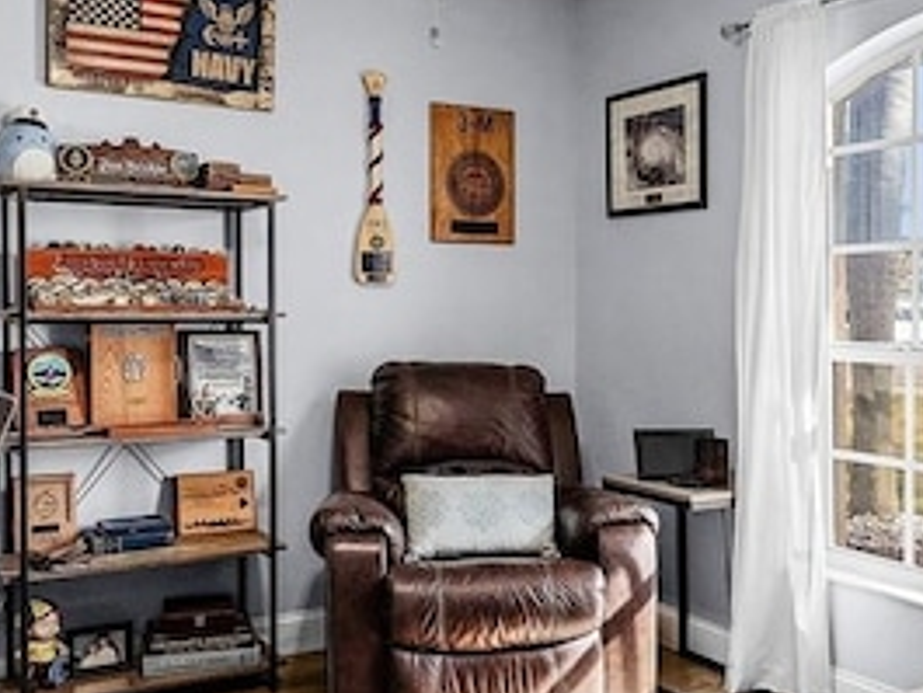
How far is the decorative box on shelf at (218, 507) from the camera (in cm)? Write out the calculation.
Edge pixels: (169, 504), (258, 504)
Physical span ≈ 29.7 cm
Span in the image = 258 - 169 = 89 px
Focal length ≈ 1110 px
Depth = focal length × physical span / span in the image = 1110 × 29.7 / 89 = 370.4 cm
